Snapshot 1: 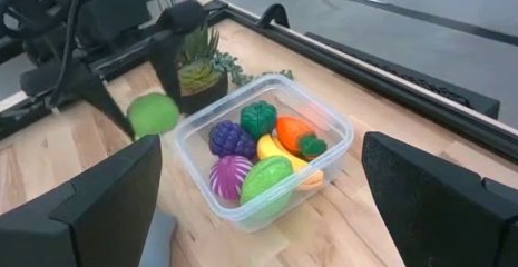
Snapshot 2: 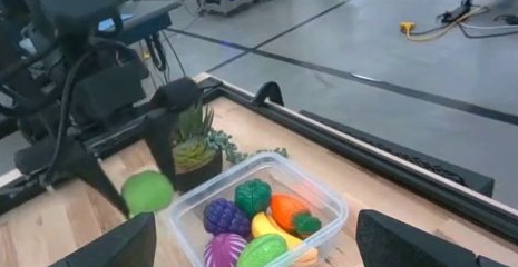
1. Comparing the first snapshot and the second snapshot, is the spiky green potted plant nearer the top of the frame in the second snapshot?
No.
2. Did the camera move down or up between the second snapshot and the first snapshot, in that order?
Down.
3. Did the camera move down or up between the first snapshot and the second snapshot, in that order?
Up.
